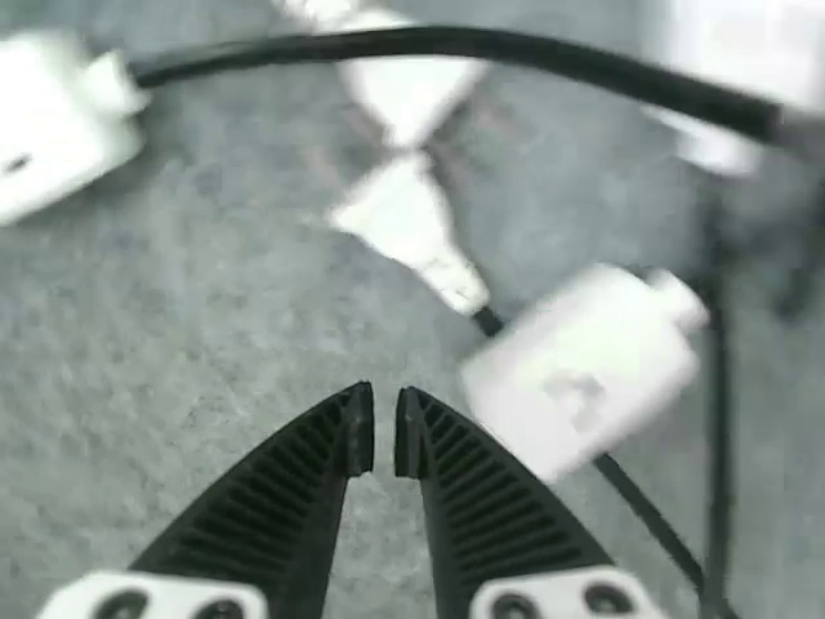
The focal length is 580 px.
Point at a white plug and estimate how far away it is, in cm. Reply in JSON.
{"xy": [67, 103], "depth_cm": 11.5}
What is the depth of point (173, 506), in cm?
18.2
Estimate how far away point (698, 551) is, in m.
0.19
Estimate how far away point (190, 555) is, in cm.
8.0
